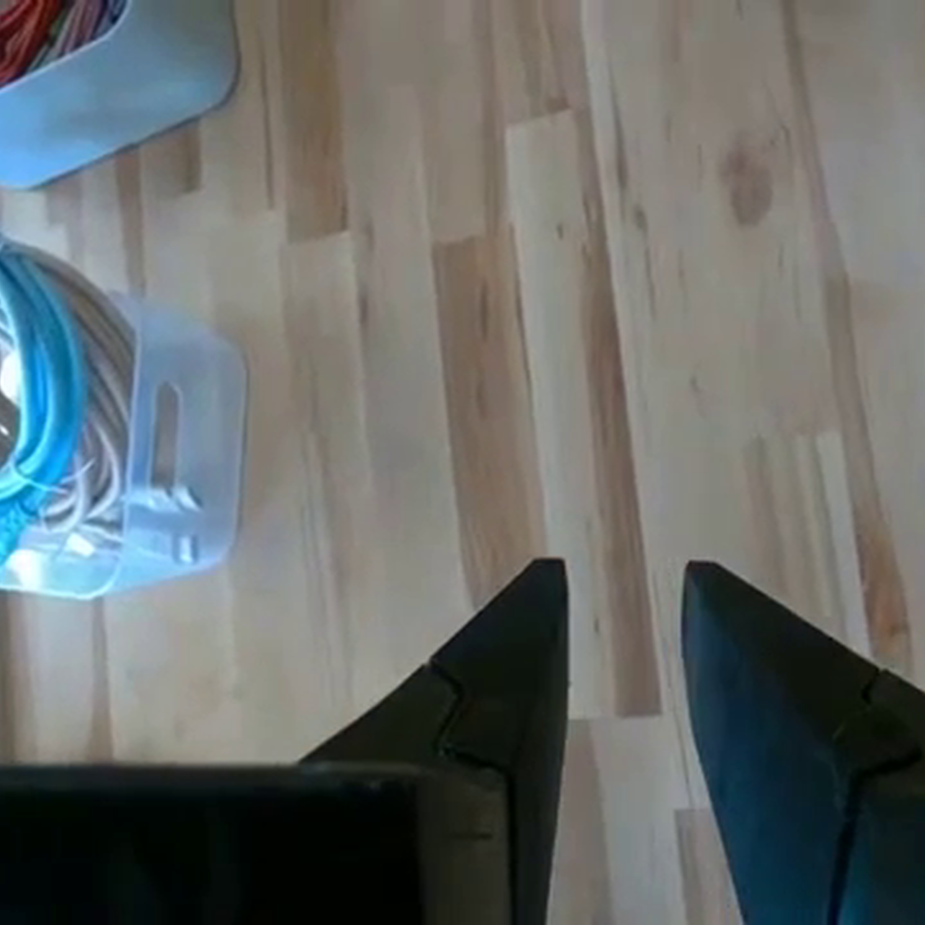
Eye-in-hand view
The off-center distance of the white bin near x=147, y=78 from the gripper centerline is 21.5 cm to the left.
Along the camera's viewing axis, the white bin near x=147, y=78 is 41.7 cm out.
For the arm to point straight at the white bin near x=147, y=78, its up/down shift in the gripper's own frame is 9.9 cm up.
